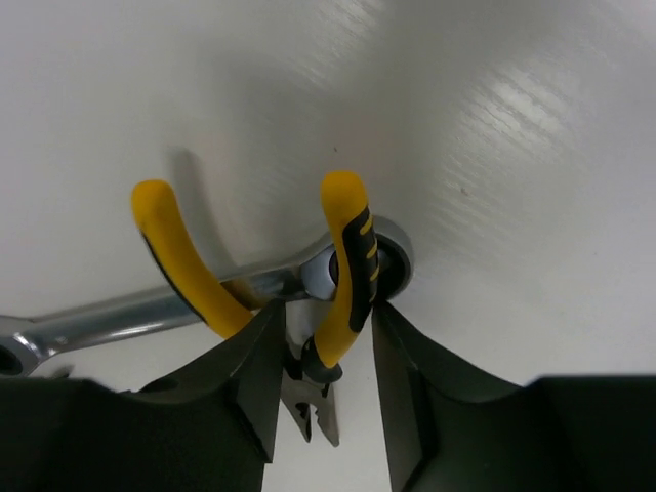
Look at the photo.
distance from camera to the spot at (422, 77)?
That's 11.3 cm.
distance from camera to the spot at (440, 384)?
That's 7.3 cm.
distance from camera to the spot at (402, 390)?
That's 8.5 cm.
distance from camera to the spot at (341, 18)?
That's 10.7 cm.
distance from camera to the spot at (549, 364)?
That's 16.7 cm.
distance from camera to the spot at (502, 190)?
That's 12.8 cm.
